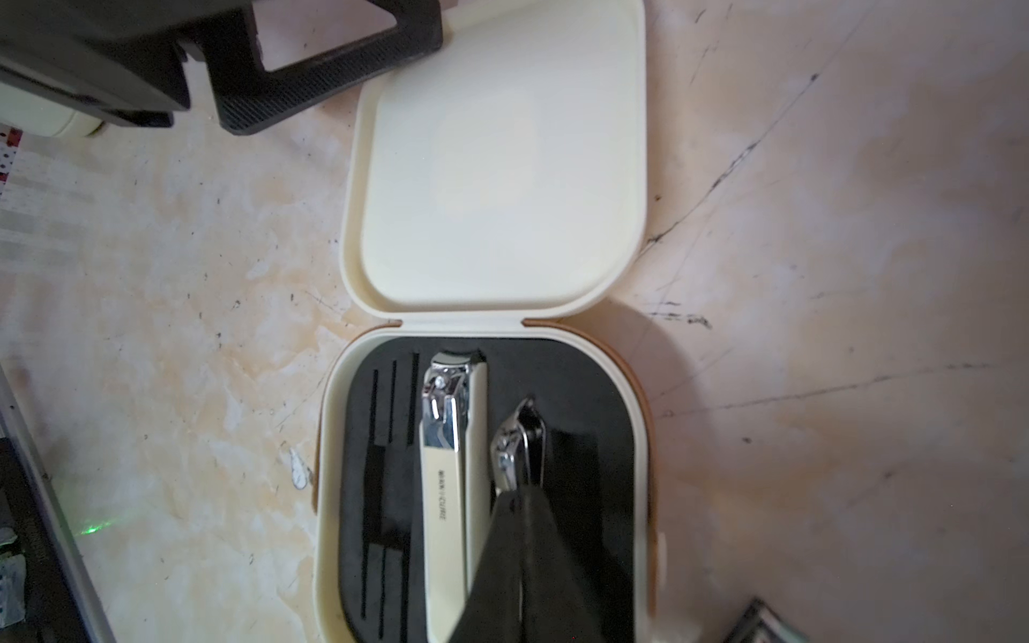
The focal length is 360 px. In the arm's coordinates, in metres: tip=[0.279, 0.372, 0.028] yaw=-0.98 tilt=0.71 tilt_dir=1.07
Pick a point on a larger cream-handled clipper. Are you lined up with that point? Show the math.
Larger cream-handled clipper: at (449, 461)
Going straight down, the gripper lands at: (537, 502)
Offset right in the picture ≈ -0.019 m
Offset up in the picture ≈ 0.014 m
Picture right, in the arm's axes = (cos(yaw), sin(yaw)) = (cos(-0.98), sin(-0.98)) = (0.557, -0.830)
Picture up, in the arm's axes = (-sin(yaw), cos(yaw)) = (0.830, 0.557)
Move = offset right × picture right + offset up × picture up = -0.019 × (0.557, -0.830) + 0.014 × (0.830, 0.557) = (0.001, 0.024) m
Goal = tip + move = (0.279, 0.372) + (0.001, 0.024) = (0.280, 0.396) m
Distance to move = √(0.001² + 0.024²) = 0.024 m
Lined up (within 0.02 m)? 0.024 ≥ 0.02, so no
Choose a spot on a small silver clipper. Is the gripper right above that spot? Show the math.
Small silver clipper: at (515, 445)
Going straight down, the gripper lands at: (537, 502)
Offset right in the picture ≈ -0.001 m
Offset up in the picture ≈ 0.019 m
Picture right, in the arm's axes = (cos(yaw), sin(yaw)) = (cos(-0.98), sin(-0.98)) = (0.557, -0.830)
Picture up, in the arm's axes = (-sin(yaw), cos(yaw)) = (0.830, 0.557)
Move = offset right × picture right + offset up × picture up = -0.001 × (0.557, -0.830) + 0.019 × (0.830, 0.557) = (0.015, 0.011) m
Goal = tip + move = (0.279, 0.372) + (0.015, 0.011) = (0.294, 0.383) m
Distance to move = √(0.015² + 0.011²) = 0.019 m
Lined up (within 0.02 m)? 0.019 < 0.02, so yes
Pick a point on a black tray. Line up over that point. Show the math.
Black tray: at (579, 384)
Going straight down, the gripper lands at: (537, 502)
Offset right in the picture ≈ 0.016 m
Offset up in the picture ≈ 0.034 m
Picture right, in the arm's axes = (cos(yaw), sin(yaw)) = (cos(-0.98), sin(-0.98)) = (0.557, -0.830)
Picture up, in the arm's axes = (-sin(yaw), cos(yaw)) = (0.830, 0.557)
Move = offset right × picture right + offset up × picture up = 0.016 × (0.557, -0.830) + 0.034 × (0.830, 0.557) = (0.037, 0.006) m
Goal = tip + move = (0.279, 0.372) + (0.037, 0.006) = (0.316, 0.378) m
Distance to move = √(0.037² + 0.006²) = 0.037 m
Lined up to begin with (within 0.02 m)? 0.037 ≥ 0.02, so no
